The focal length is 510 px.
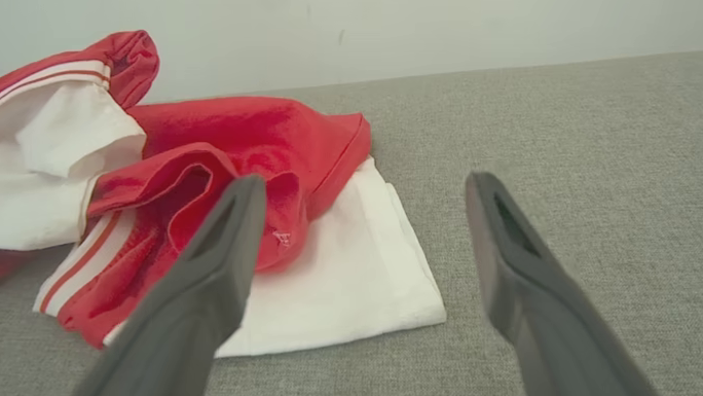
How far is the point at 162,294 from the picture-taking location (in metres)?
0.082

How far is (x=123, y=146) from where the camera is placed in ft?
0.916

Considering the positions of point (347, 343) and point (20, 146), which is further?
point (20, 146)

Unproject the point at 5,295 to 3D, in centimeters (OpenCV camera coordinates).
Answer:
(-18.1, 5.1, 27.5)

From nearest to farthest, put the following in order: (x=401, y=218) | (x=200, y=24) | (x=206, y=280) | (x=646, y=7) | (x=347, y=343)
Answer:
(x=206, y=280) → (x=347, y=343) → (x=401, y=218) → (x=646, y=7) → (x=200, y=24)

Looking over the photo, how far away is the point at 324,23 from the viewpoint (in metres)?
0.611

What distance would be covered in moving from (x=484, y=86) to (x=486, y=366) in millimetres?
268

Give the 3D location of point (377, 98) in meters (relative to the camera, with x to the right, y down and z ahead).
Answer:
(0.022, -0.083, 0.418)

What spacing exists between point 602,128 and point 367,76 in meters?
0.371

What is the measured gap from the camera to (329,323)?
0.219 metres

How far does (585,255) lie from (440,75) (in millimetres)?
274

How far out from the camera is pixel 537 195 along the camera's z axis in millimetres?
266

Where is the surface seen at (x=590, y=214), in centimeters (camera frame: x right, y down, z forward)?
(12.1, 0.8, 24.8)

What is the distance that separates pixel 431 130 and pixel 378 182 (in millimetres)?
93

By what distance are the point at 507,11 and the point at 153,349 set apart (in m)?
0.591

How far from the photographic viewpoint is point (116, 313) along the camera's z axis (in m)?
0.228

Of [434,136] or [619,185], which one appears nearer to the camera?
[619,185]

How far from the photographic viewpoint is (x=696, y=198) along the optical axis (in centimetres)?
24.6

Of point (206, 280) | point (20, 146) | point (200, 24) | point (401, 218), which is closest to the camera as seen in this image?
point (206, 280)

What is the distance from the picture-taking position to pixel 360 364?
0.205 meters

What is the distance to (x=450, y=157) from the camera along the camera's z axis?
30.9 centimetres

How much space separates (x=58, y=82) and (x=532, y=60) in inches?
19.77

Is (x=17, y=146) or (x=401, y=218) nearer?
(x=401, y=218)
